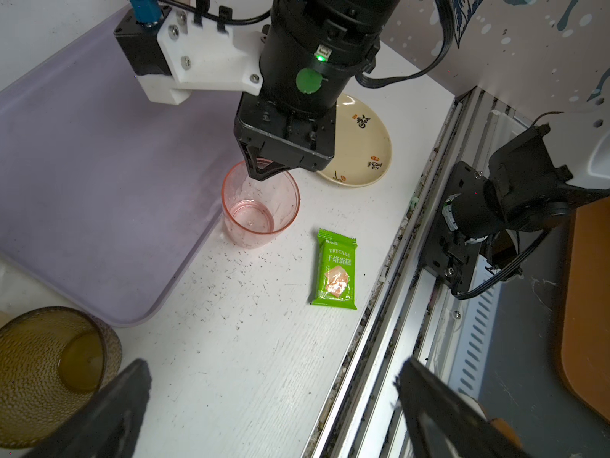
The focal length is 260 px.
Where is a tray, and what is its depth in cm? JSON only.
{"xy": [67, 158], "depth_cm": 28.3}
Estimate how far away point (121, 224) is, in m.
0.273
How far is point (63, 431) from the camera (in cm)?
6.3
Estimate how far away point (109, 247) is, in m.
0.263
